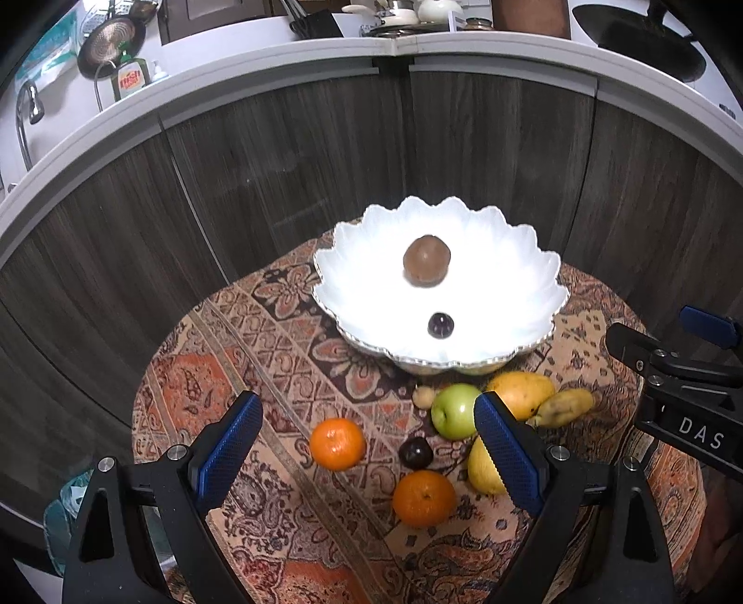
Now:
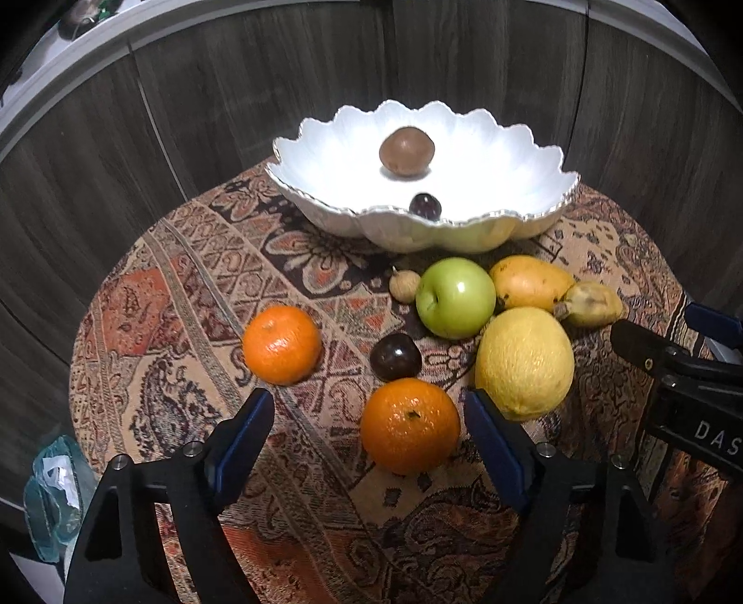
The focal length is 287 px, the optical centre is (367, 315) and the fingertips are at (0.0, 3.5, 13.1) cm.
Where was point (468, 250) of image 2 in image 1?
[472, 374]
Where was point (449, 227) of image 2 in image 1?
[457, 367]
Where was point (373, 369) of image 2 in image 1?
[400, 459]
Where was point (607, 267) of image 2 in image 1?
[587, 363]
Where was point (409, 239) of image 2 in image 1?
[428, 370]
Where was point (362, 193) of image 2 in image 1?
[389, 309]
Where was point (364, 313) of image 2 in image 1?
[394, 417]
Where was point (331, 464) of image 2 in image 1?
[372, 521]
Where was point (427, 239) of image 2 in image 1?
[441, 372]
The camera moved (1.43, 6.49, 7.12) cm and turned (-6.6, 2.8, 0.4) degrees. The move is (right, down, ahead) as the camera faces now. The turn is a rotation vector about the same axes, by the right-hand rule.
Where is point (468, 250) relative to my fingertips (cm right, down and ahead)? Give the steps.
Same point in image 1: (472, 374)
Lens distortion: too large to triangulate
Estimated depth ≈ 17.5 cm
Right of the camera ≈ 6.5 cm
Down from the camera ≈ -4.2 cm
Offset = (right, down, depth) - fingertips = (6.5, -4.2, 17.5) - (0.0, 3.5, 13.1) = (6.5, -7.7, 4.4) cm
Between the fingers? no
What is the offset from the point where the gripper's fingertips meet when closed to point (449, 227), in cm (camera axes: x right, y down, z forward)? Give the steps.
Same point in image 1: (457, 367)
Lens distortion: too large to triangulate
Estimated depth ≈ 15.3 cm
Right of the camera ≈ 4.7 cm
Down from the camera ≈ -5.0 cm
Offset = (right, down, depth) - fingertips = (4.7, -5.0, 15.3) - (0.0, 3.5, 13.1) = (4.7, -8.5, 2.2) cm
Between the fingers? no
